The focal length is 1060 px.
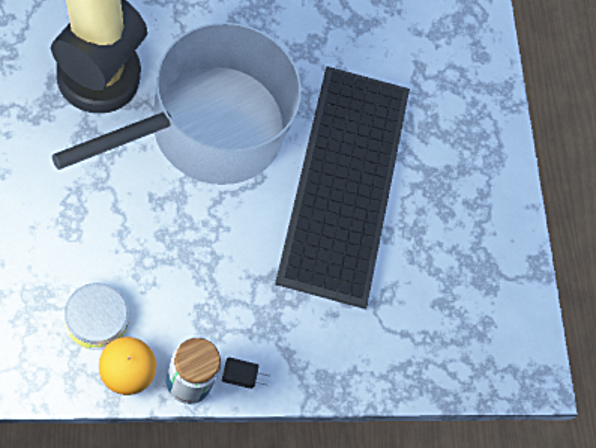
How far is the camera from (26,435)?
201.2 centimetres

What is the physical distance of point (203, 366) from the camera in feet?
4.211

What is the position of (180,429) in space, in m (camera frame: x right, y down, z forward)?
(-0.231, 0.405, 2.076)

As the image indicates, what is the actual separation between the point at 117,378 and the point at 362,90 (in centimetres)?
57.8

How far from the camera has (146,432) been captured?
6.759 feet

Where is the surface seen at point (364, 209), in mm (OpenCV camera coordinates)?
(94, -20, 1522)

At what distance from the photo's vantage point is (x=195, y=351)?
1289 millimetres

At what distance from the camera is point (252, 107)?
1563 millimetres

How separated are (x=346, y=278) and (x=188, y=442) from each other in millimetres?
748

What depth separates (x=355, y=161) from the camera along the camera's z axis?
5.070 feet

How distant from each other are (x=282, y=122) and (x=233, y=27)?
0.529ft

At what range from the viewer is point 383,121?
1580mm

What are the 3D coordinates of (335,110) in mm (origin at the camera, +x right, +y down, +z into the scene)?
(55, -168, 1575)

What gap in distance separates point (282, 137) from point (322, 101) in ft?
0.482

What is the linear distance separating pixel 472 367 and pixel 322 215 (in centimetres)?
29.3

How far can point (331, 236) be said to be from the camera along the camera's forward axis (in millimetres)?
1493

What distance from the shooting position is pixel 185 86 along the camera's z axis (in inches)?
61.21
